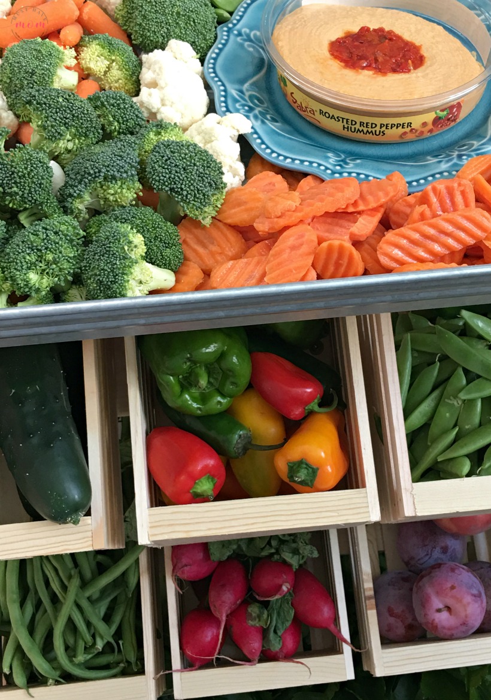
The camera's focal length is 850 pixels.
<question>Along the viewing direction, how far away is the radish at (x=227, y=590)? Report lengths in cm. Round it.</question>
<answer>63 centimetres.</answer>
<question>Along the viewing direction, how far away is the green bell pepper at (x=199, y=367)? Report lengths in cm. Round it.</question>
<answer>58 centimetres.</answer>
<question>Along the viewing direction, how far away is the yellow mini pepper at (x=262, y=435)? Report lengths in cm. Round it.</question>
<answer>61 centimetres.</answer>
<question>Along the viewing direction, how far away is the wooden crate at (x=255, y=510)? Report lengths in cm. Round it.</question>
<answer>55 centimetres.</answer>
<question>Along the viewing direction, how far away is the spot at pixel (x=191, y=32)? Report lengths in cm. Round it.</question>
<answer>60 centimetres.</answer>
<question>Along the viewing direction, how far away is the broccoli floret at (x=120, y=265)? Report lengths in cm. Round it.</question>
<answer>51 centimetres.</answer>
